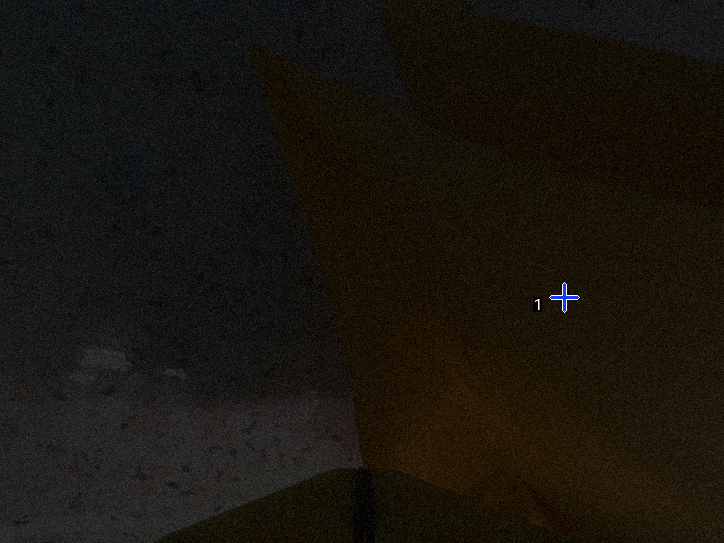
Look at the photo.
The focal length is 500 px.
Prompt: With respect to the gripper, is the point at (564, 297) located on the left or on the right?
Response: Right

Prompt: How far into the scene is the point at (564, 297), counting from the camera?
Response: Roughly 3.9 inches

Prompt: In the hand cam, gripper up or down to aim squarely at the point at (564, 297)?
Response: Up

